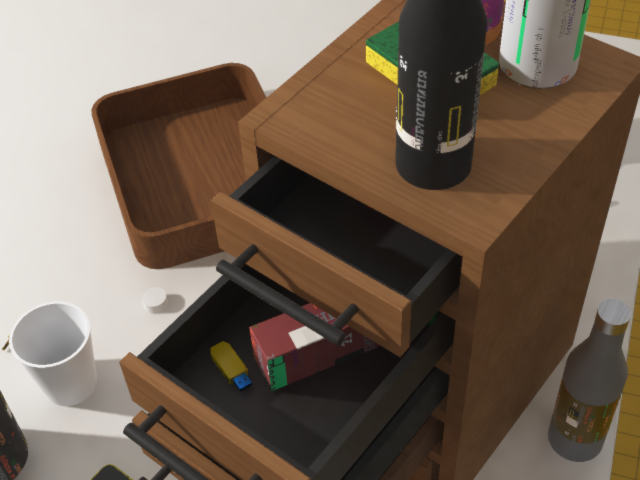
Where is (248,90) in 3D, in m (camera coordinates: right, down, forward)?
(-0.104, -0.217, 1.460)

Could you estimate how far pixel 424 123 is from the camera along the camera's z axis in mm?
724

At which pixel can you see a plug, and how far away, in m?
[230, 365], 0.855 m

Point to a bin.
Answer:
(176,157)

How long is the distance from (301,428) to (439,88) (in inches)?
12.00

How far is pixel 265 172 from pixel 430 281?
17.5 centimetres

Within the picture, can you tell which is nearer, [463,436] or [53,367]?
[463,436]

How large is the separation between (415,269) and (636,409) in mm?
1342

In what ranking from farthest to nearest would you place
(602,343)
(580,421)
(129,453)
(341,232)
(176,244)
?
(176,244) > (129,453) > (580,421) > (602,343) > (341,232)

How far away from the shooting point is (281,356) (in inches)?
32.15

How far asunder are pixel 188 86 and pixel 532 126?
732 millimetres

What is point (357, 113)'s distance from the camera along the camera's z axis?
834 mm

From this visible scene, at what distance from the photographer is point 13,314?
4.076ft

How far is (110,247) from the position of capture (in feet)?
4.290

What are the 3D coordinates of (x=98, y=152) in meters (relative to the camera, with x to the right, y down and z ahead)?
(-0.313, -0.124, 1.424)

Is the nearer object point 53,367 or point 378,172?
point 378,172

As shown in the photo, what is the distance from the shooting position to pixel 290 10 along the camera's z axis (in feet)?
5.320

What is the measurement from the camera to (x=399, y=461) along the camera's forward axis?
927 millimetres

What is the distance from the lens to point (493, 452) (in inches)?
43.11
